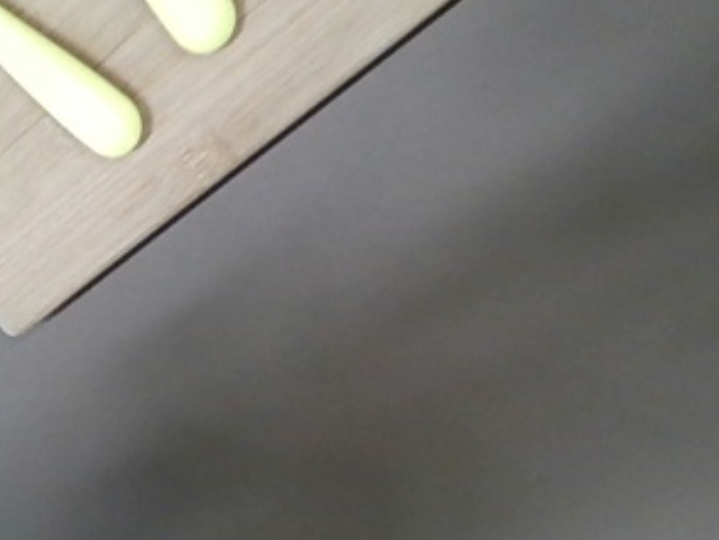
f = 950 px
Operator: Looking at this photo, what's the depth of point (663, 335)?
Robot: 324 mm.
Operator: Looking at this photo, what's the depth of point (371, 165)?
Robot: 320 mm.
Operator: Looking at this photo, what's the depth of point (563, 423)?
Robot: 337 mm.
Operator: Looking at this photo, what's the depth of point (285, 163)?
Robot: 323 mm.
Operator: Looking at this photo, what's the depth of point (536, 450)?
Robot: 341 mm.
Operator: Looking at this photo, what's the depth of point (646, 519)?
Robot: 343 mm.
